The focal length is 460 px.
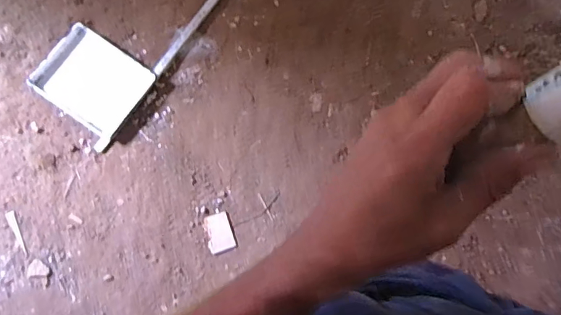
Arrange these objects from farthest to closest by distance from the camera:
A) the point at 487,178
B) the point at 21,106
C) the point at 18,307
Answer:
the point at 21,106
the point at 18,307
the point at 487,178

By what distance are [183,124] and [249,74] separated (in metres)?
0.296

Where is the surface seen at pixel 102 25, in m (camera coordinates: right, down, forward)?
(-0.668, -0.498, 1.740)

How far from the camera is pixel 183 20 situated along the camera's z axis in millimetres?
1728

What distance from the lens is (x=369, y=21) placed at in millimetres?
1762

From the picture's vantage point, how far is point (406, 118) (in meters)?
0.234

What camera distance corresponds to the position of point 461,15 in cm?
179.7

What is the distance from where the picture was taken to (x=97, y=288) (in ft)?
4.984

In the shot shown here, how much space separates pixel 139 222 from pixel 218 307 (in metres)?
1.301

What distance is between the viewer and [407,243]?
0.792 feet

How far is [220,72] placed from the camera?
166.2 cm

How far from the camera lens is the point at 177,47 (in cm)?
168.2

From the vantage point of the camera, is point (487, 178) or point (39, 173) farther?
point (39, 173)

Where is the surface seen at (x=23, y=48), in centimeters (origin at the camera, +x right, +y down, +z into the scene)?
(-96.7, -41.1, 174.2)

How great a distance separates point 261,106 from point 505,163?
55.96 inches

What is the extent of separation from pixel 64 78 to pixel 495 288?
1.645m

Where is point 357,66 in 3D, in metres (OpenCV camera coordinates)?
(0.283, -0.335, 1.699)

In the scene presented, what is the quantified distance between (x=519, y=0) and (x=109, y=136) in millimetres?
1636

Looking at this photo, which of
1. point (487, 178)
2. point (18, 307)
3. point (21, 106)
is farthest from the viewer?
point (21, 106)

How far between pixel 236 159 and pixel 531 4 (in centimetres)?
129.1

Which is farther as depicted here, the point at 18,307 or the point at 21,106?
the point at 21,106

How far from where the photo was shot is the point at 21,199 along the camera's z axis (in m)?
1.596
